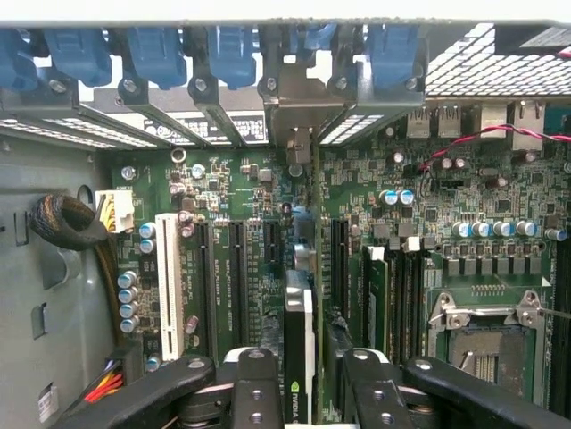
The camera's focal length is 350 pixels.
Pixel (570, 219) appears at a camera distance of 218 millimetres.
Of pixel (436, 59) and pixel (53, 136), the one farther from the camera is pixel (53, 136).
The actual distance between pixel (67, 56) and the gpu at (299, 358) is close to 129 millimetres.
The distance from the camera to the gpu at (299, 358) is 145 millimetres.
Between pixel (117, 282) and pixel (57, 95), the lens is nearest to pixel (57, 95).
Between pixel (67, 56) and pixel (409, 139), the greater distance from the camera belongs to pixel (409, 139).
